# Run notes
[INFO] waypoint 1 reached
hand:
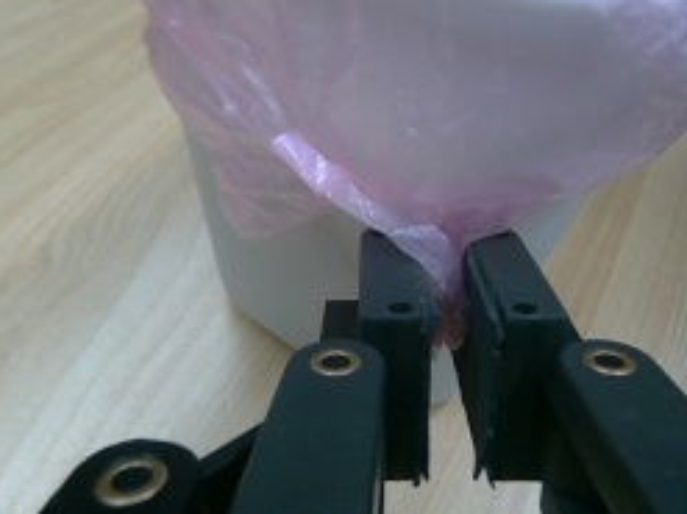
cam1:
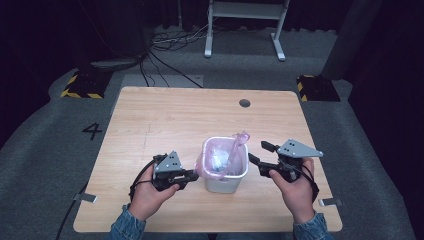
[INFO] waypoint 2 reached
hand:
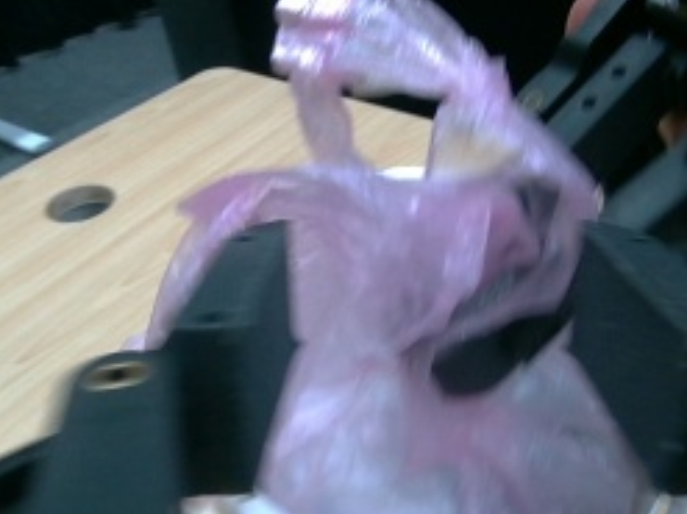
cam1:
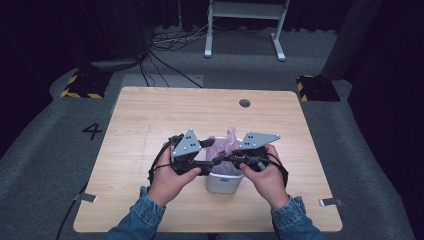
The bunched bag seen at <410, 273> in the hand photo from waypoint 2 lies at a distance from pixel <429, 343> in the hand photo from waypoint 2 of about 1.6 cm.
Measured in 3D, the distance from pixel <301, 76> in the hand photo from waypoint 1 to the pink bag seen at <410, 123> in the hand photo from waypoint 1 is 2.2 cm.
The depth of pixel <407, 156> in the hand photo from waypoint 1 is 11.3 cm.
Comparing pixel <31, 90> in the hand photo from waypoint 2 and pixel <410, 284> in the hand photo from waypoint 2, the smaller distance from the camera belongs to pixel <410, 284> in the hand photo from waypoint 2.
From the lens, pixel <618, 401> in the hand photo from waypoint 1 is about 6.5 cm away.
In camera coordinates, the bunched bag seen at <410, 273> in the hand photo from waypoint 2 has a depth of 13.6 cm.
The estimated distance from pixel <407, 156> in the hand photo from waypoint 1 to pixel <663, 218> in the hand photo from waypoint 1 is 21.1 cm.
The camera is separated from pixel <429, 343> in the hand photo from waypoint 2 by 13.3 cm.
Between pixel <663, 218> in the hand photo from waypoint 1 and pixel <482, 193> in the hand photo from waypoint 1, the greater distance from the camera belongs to pixel <663, 218> in the hand photo from waypoint 1.
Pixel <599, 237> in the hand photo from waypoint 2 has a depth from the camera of 9.4 cm.
